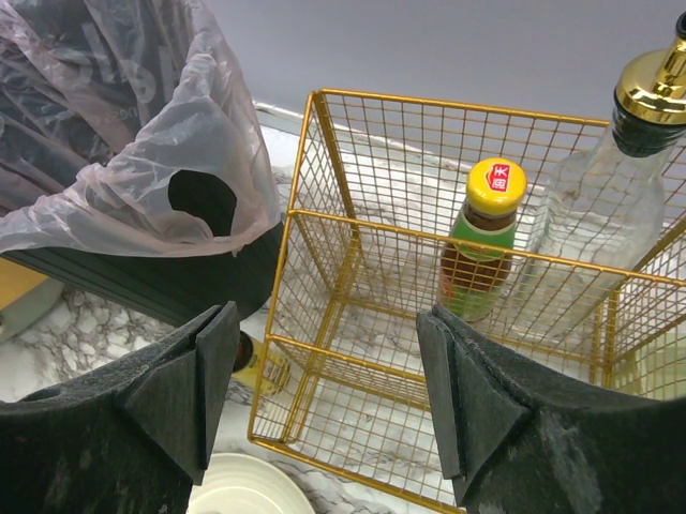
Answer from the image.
Straight-line check: does the yellow-capped bottle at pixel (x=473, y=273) lie within 100 millimeters of the fingertips? No.
The yellow cap at pixel (x=496, y=182) right of hand? Yes.
Regarding the picture, is the yellow-capped bottle down or up from the yellow cap at pixel (x=496, y=182)? Down.
